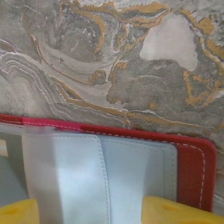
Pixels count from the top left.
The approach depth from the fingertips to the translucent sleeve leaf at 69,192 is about 25 mm.
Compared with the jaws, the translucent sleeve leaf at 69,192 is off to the left.
